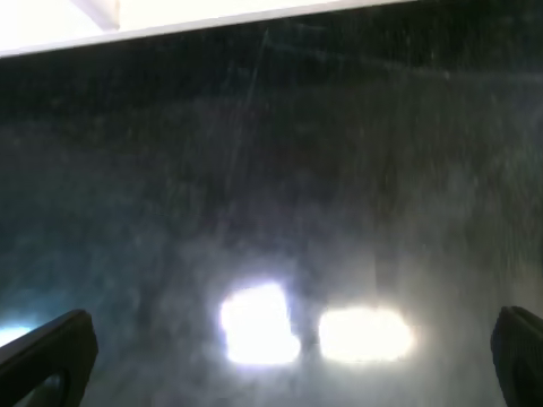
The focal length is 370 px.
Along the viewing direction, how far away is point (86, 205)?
33.2 cm
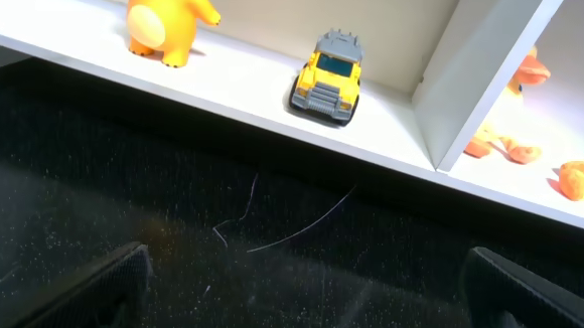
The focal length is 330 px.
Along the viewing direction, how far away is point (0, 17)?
33.0 cm
